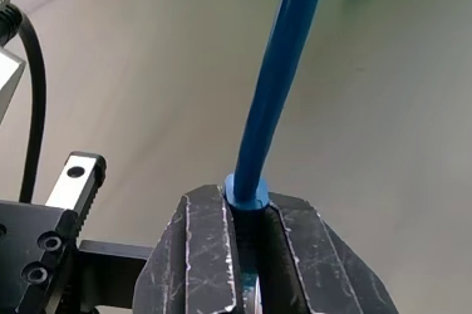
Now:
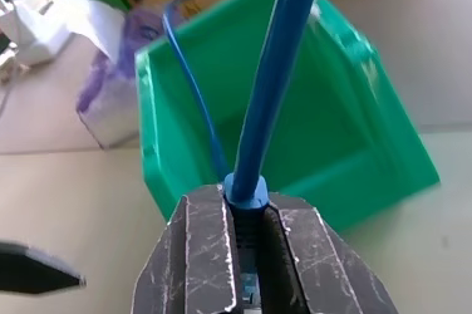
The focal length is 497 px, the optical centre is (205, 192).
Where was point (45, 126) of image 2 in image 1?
out of view
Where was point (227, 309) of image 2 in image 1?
on the gripper
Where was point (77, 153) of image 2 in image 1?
out of view
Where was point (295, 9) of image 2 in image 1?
on the gripper
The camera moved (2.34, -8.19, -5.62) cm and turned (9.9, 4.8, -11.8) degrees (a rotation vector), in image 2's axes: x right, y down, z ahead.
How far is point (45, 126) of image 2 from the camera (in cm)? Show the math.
Match in image 1: out of view, so can't triangulate
Depth by eye ≈ 55.1 cm
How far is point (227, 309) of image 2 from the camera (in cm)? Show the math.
Match in image 1: it moves with the camera, so can't triangulate
Depth by eye ≈ 6.1 cm
